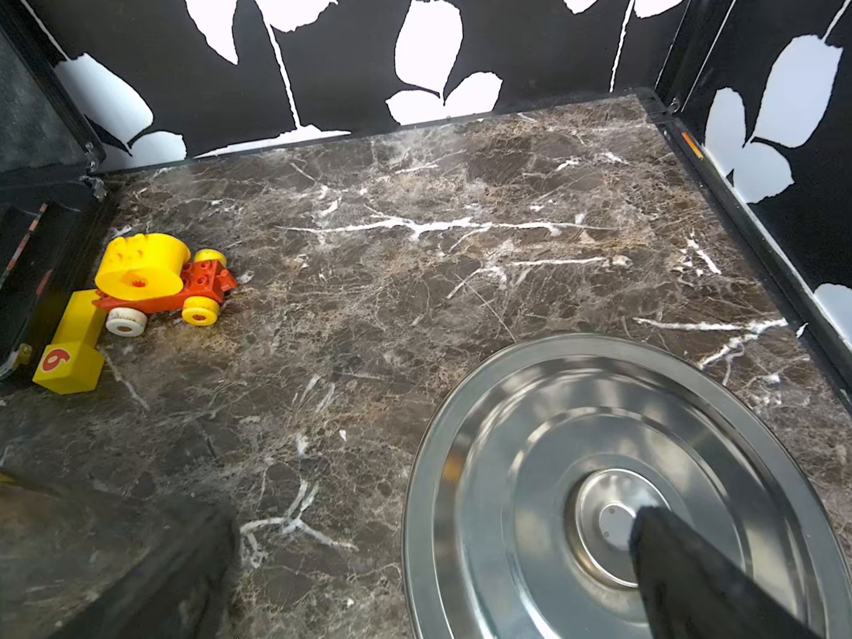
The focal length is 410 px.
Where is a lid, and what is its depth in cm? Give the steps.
Location: (586, 427)
Endpoints: (408, 489), (812, 489)
Apparent span = 812 - 408 = 404 px
Physical span ≈ 26.3 cm
Depth = focal length × physical span / apparent span = 410 × 26.3 / 404 = 26.7 cm
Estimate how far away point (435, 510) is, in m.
0.271
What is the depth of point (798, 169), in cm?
39.1
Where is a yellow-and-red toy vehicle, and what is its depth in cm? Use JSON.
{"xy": [149, 278], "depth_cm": 32.3}
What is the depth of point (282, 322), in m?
0.357
